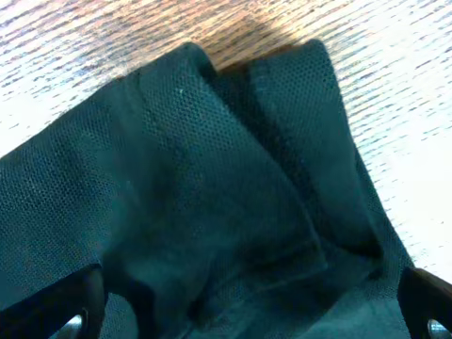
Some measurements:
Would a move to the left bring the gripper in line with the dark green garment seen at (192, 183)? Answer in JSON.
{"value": true}
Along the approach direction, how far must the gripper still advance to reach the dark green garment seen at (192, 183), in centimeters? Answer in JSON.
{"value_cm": 1.1}
